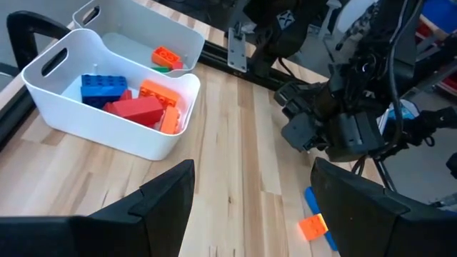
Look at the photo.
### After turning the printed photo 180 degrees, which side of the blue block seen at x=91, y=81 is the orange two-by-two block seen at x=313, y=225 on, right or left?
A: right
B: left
B

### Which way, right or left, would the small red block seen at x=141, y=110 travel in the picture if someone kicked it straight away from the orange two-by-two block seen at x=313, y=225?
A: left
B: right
A

